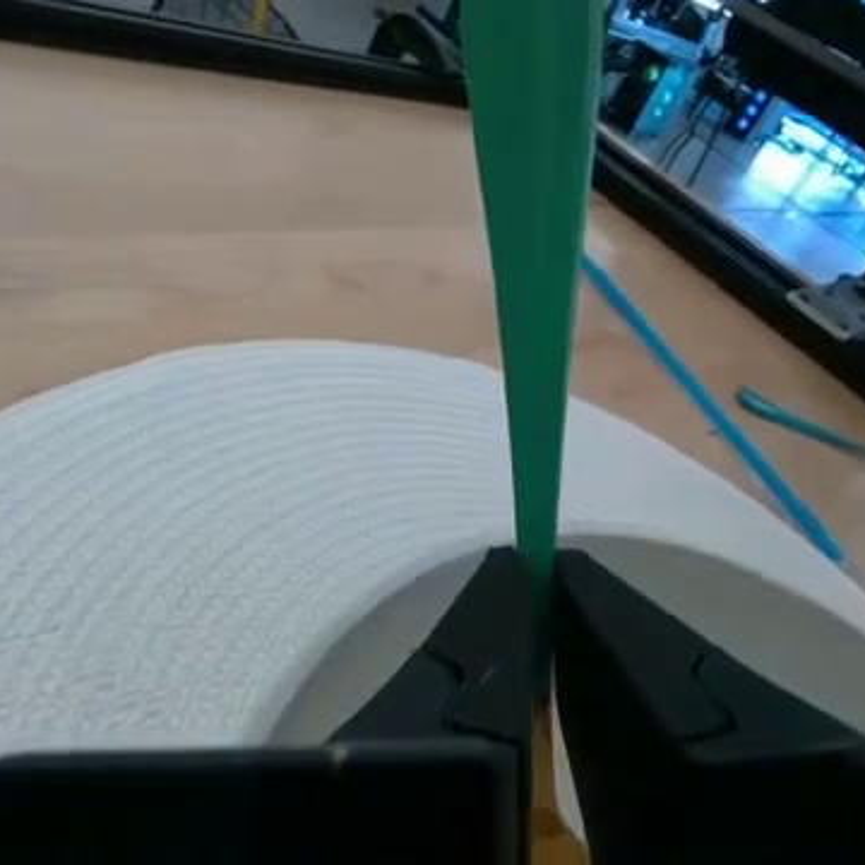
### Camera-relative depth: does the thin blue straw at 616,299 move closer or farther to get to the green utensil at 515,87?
closer

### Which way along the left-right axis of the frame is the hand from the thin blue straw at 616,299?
left

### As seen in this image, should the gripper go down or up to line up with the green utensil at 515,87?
up

